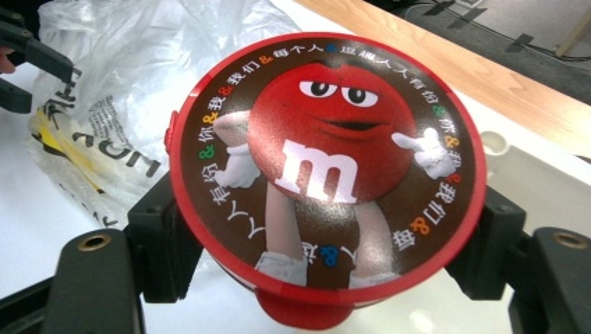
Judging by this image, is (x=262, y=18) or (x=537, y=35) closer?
(x=262, y=18)

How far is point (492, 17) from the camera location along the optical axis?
1.395 metres

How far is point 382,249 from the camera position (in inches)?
2.40

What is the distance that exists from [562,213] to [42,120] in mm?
401

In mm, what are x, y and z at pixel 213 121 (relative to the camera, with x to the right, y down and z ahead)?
(-20, -11, 75)

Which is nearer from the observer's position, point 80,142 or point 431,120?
point 431,120

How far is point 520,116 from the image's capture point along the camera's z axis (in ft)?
0.981

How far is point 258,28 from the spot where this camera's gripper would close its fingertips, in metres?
0.151

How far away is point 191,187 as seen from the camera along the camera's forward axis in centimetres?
6.7

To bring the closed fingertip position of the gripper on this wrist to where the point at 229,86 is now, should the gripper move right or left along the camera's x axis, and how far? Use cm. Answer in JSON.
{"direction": "left", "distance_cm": 2.6}

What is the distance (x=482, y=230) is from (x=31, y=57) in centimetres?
37.5

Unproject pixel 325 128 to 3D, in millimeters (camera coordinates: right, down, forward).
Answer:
(7, -9, 73)

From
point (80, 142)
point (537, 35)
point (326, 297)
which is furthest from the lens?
point (537, 35)

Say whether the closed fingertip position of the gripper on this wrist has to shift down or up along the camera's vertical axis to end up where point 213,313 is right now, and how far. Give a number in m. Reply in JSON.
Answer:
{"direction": "down", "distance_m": 0.099}

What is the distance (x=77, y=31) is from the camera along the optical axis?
0.309 meters

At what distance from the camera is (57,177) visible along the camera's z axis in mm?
256

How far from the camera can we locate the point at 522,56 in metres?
1.243

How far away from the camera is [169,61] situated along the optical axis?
359 millimetres

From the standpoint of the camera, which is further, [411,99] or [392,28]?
[392,28]

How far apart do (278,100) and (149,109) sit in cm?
29.9

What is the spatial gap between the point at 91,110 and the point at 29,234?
13.9 centimetres

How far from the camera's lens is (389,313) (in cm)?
20.3

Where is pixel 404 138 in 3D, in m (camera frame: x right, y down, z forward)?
(0.026, -0.007, 0.073)

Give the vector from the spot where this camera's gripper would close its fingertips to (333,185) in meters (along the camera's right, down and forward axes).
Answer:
(0.000, -0.002, -0.046)

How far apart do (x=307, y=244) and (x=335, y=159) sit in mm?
20

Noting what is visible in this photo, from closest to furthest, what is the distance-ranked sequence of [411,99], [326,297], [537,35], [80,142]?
[326,297]
[411,99]
[80,142]
[537,35]

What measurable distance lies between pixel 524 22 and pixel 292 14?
1.457 meters
